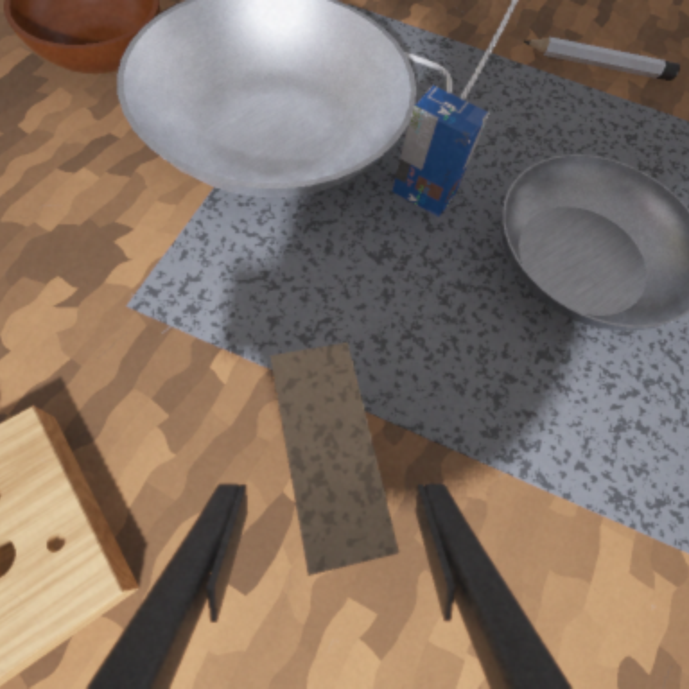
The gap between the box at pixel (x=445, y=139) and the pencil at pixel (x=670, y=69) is 15 centimetres.
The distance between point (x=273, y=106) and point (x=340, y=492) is 23 centimetres.
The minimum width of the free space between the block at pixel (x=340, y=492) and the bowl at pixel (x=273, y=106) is 8 centimetres.
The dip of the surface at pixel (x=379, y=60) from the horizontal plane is 58 deg.
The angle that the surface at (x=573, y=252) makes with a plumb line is 90 deg.
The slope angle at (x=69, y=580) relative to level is 0 deg.
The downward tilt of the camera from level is 65 deg.
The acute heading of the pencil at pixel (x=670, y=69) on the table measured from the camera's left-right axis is 11 deg.
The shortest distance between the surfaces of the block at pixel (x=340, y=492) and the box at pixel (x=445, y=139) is 12 centimetres.
